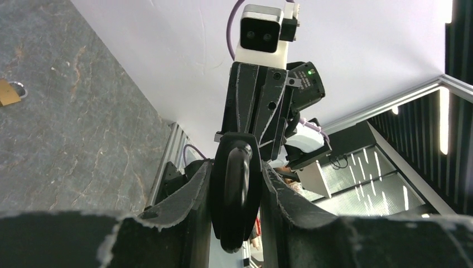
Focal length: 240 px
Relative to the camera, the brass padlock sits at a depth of 356 mm.
